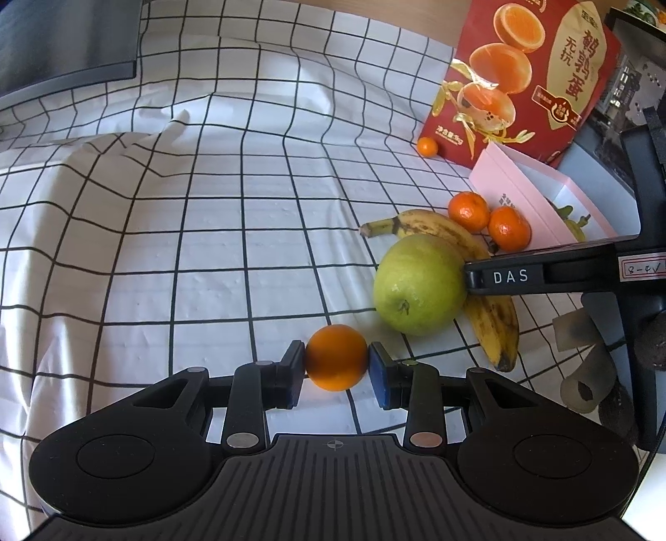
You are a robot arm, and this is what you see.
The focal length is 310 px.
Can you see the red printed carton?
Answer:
yes
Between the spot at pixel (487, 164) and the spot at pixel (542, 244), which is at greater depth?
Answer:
The spot at pixel (487, 164) sits farther back.
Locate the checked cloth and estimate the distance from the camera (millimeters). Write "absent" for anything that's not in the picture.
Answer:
(207, 250), 201 millimetres
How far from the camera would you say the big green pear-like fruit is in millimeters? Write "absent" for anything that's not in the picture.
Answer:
The camera is 159 millimetres from the big green pear-like fruit.
